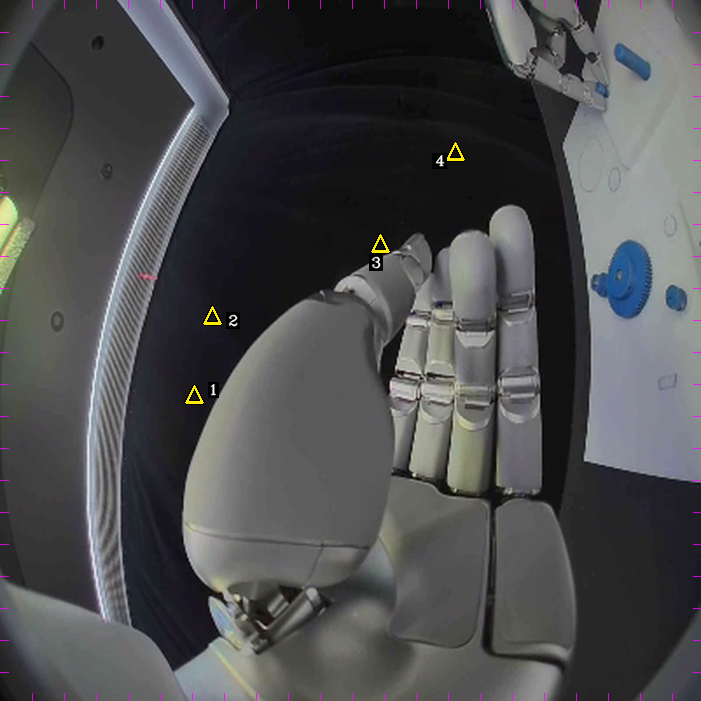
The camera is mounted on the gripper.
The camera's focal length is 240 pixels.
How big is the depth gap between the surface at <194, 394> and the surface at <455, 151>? around 30.6 centimetres
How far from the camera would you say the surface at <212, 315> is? around 89.9 centimetres
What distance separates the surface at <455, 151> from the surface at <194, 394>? around 119.0 centimetres
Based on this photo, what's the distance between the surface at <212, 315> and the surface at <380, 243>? around 72.1 centimetres
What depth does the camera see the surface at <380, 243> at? around 63.7 centimetres
